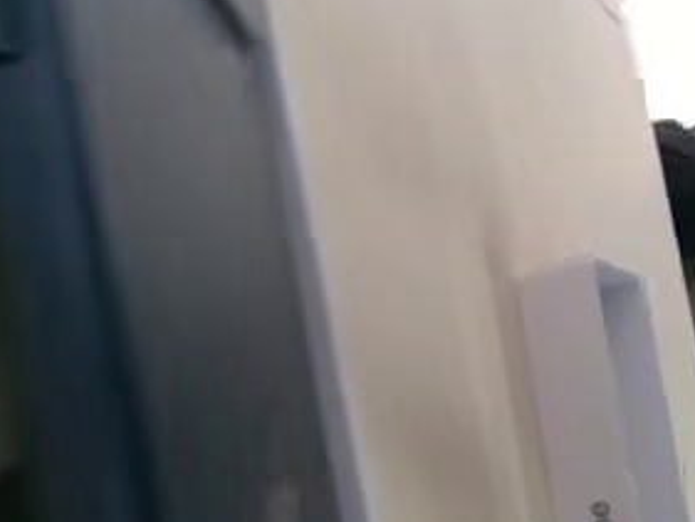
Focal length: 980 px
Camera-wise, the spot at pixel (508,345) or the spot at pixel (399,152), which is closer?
The spot at pixel (399,152)

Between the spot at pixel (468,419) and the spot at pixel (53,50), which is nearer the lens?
The spot at pixel (53,50)

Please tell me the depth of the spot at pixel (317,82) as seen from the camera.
0.208 m

